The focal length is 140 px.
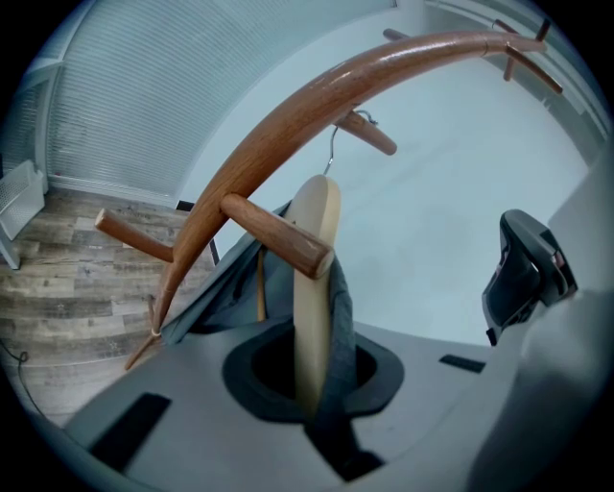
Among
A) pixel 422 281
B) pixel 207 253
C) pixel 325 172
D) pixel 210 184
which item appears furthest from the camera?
pixel 207 253

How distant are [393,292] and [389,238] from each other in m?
0.187

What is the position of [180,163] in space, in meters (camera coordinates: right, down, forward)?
(-0.679, -0.438, 0.573)

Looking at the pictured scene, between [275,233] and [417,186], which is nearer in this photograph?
[275,233]

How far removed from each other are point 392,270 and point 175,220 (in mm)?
1162

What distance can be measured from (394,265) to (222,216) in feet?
1.676

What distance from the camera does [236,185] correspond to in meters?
0.076

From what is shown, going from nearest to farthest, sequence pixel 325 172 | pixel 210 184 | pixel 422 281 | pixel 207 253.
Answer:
pixel 210 184 → pixel 422 281 → pixel 325 172 → pixel 207 253

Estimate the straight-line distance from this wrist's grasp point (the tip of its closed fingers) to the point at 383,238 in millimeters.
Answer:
441

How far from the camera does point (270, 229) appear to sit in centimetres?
7.9

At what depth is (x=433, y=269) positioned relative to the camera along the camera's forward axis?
385 millimetres

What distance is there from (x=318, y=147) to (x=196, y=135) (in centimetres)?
61.2

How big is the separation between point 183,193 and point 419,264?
124.0cm

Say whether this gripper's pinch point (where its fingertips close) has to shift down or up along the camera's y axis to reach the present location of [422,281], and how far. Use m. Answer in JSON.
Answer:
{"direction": "down", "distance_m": 0.069}

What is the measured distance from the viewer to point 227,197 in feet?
0.254

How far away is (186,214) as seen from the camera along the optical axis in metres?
0.787

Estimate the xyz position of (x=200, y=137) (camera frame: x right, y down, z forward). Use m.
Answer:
(-0.530, -0.538, 0.531)

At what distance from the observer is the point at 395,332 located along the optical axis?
1.398 ft

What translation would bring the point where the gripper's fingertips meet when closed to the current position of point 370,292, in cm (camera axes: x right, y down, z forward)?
(22.1, 11.7, 36.4)

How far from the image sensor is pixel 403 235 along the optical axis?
432 millimetres

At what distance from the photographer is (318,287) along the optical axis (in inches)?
3.30

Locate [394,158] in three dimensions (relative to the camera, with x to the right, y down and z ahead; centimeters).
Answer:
(32.5, -31.9, 43.6)

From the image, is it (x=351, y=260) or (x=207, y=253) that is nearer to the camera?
(x=351, y=260)

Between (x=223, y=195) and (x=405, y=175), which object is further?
(x=405, y=175)

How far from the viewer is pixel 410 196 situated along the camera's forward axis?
420 mm

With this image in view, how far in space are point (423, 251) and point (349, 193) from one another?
0.329m

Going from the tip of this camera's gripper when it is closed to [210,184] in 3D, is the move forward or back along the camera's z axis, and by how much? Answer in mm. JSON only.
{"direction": "back", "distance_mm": 33}
